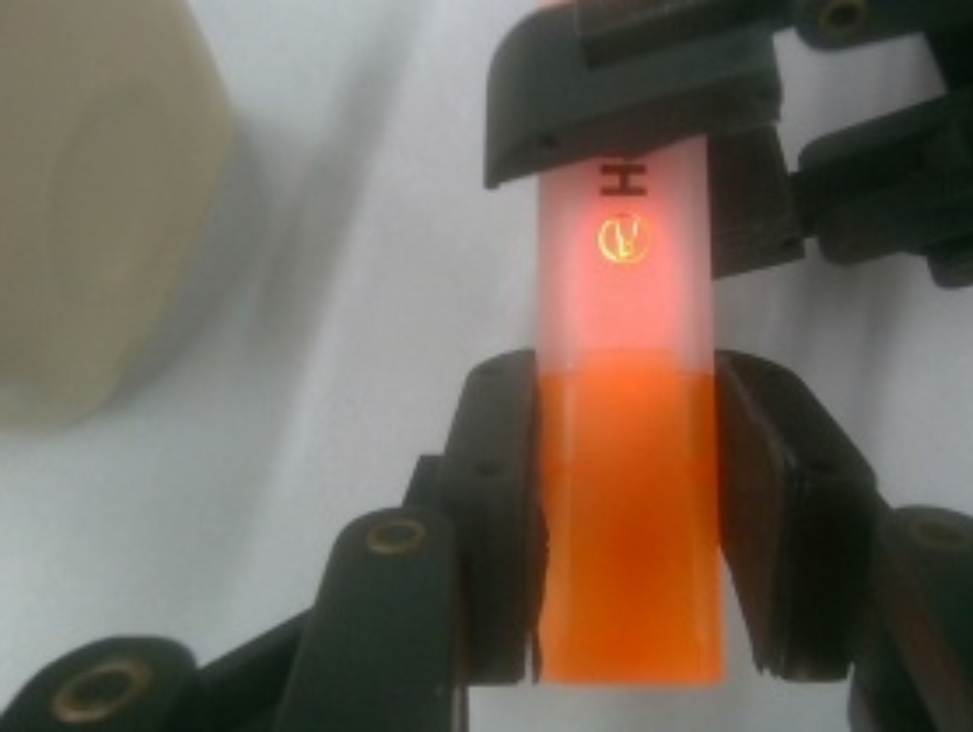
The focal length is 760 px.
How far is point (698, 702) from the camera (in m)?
0.151
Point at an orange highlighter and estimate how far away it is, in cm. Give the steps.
Pixel: (631, 621)
Endpoints: (544, 411), (712, 411)
Apparent size = 712 − 544 = 168 px
True size ≈ 1.9 cm
Depth = focal length × true size ÷ apparent size = 760 × 1.9 ÷ 168 = 8.6 cm
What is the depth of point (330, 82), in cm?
16.7
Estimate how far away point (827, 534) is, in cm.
7.1
